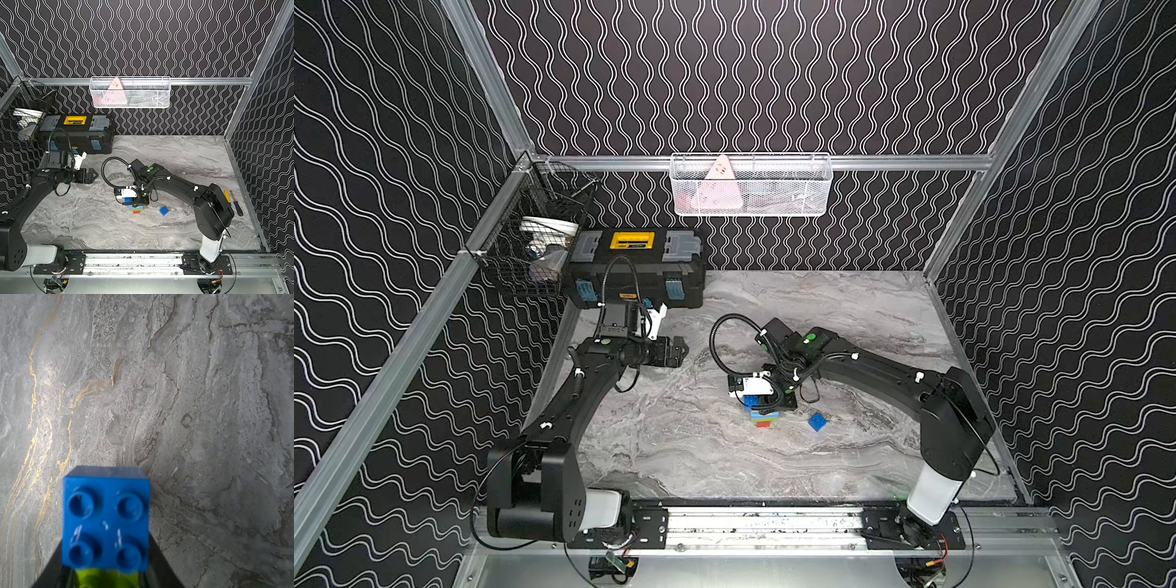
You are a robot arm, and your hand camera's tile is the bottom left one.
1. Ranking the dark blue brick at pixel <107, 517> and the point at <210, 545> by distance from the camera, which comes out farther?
The point at <210, 545>
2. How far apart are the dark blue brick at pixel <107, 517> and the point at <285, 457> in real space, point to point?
Around 22.6 centimeters
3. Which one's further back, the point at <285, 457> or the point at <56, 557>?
The point at <285, 457>
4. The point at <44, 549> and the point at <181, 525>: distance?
Around 15.9 centimeters
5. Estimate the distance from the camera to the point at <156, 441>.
Around 18.8 centimeters
